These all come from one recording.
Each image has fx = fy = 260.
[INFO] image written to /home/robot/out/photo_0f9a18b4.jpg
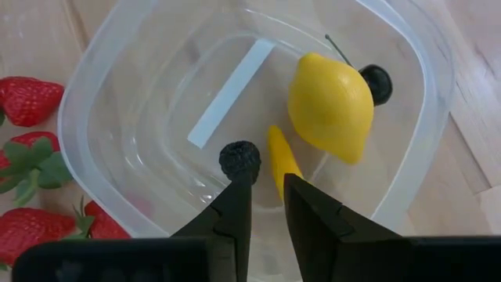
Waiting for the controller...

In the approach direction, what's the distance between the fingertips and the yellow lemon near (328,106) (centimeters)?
about 2.9 cm
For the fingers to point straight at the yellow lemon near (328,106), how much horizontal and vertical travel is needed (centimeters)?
2.9 cm to the right / 2.7 cm up
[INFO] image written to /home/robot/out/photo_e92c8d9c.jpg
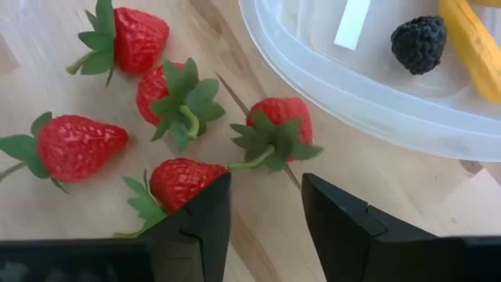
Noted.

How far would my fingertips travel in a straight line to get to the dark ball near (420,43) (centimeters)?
about 9.8 cm
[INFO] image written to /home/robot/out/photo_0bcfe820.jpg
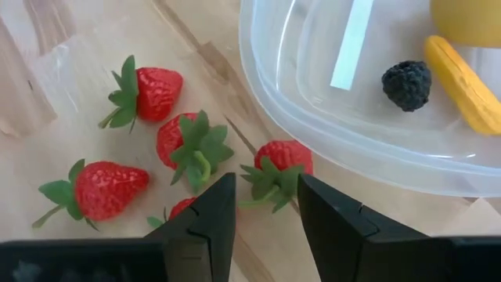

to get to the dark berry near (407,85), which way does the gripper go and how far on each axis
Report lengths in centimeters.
7.3 cm to the right / 3.6 cm up / 4.1 cm forward
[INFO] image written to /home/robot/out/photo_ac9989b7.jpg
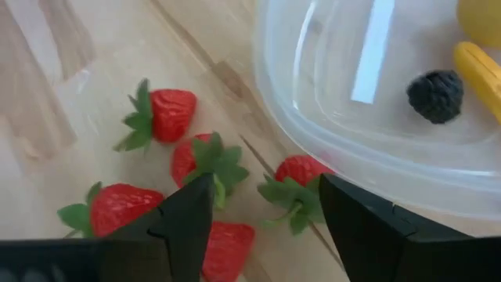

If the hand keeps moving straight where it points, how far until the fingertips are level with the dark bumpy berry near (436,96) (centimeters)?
about 2.7 cm
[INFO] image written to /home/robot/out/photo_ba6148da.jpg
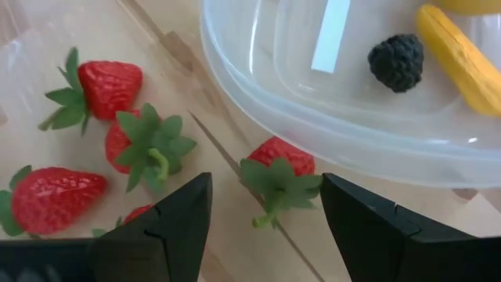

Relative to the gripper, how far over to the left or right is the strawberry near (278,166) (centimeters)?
0.2 cm to the right
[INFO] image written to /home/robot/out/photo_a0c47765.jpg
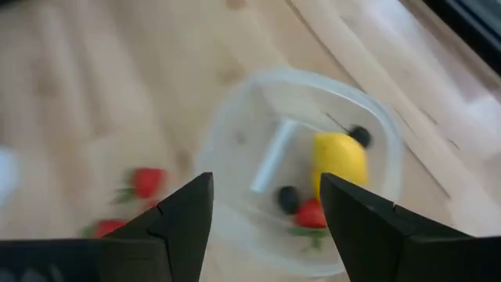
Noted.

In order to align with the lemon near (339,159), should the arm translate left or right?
right
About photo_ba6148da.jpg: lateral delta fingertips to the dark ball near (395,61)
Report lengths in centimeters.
5.6 cm to the right
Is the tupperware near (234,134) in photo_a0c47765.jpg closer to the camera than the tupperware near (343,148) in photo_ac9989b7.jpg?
nope
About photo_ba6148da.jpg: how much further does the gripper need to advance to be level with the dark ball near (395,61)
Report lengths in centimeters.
about 2.4 cm
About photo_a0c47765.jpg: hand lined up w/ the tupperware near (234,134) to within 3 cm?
nope
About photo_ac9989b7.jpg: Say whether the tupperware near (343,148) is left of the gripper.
nope
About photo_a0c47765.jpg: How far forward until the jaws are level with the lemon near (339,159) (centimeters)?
about 10.1 cm
